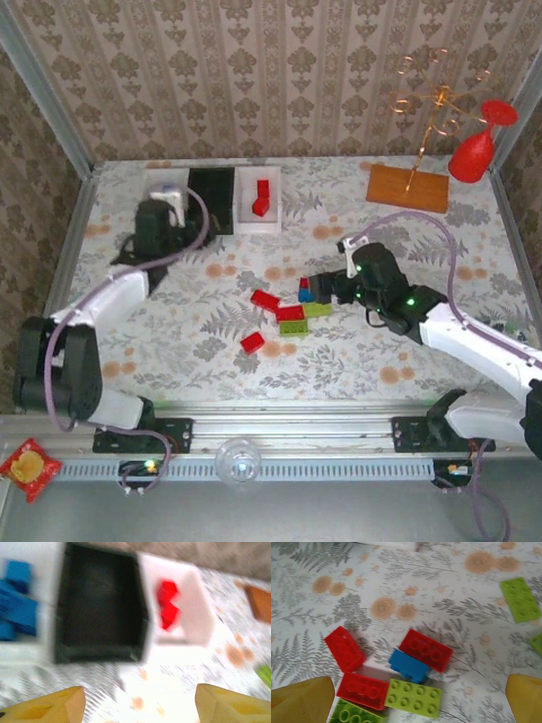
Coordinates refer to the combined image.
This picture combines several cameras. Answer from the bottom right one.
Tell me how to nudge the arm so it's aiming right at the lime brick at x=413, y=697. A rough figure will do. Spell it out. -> left zero inches; down four inches
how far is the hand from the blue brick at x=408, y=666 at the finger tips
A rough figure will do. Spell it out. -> five inches
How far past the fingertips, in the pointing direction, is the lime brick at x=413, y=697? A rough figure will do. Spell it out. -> three inches
